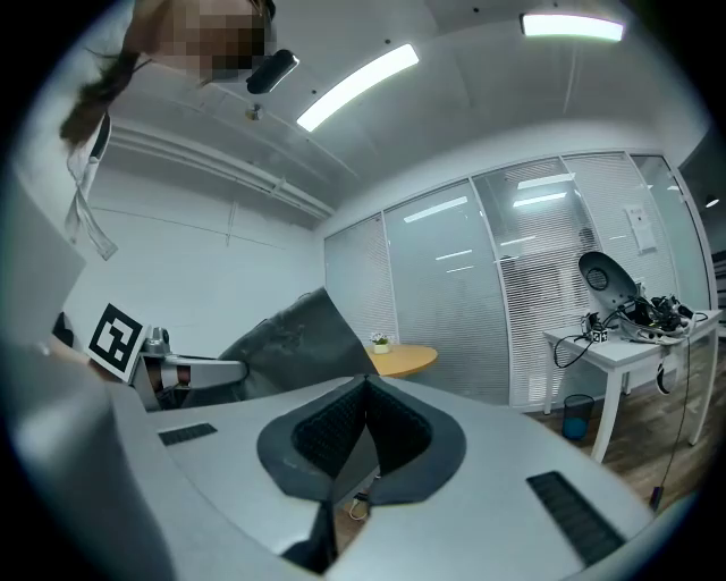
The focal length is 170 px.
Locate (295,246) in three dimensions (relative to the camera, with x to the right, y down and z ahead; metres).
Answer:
(-1.079, -0.679, 2.434)

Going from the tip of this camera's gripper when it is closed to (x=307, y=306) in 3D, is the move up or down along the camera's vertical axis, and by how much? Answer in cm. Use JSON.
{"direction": "up", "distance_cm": 3.0}

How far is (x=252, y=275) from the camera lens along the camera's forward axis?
6.132 ft

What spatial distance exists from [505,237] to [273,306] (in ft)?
8.79

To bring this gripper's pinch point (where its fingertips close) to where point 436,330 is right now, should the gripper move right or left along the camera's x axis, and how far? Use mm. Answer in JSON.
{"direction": "right", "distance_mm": 703}

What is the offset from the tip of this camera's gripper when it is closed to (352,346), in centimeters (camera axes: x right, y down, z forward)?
(-1.6, 3.5, 15.9)

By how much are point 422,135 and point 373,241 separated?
1648mm

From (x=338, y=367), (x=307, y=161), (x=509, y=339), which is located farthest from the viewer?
(x=307, y=161)

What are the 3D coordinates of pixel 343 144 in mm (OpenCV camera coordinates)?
(-345, -2158, 2042)

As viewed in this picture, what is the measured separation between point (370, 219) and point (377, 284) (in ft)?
2.90

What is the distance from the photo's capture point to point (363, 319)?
2116 millimetres

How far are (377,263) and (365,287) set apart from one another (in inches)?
12.95

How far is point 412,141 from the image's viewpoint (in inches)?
73.01

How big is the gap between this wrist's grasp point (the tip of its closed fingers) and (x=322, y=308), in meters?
0.16

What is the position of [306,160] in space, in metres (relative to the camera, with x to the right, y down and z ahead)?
(-0.921, -2.020, 2.175)

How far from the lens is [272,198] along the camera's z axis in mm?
2228

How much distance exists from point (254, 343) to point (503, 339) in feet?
5.82

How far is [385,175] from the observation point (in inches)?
82.14

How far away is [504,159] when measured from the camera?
1.26 meters

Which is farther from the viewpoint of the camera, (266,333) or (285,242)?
(285,242)

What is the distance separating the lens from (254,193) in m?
1.99

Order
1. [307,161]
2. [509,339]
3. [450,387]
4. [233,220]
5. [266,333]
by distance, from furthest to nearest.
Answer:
[307,161] > [233,220] > [450,387] > [509,339] > [266,333]

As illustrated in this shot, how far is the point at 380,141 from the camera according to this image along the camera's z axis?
2.01 meters

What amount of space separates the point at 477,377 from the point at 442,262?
1.17 m

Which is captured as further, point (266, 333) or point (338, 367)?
point (338, 367)

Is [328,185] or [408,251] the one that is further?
[328,185]

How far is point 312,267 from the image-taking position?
103.12 inches
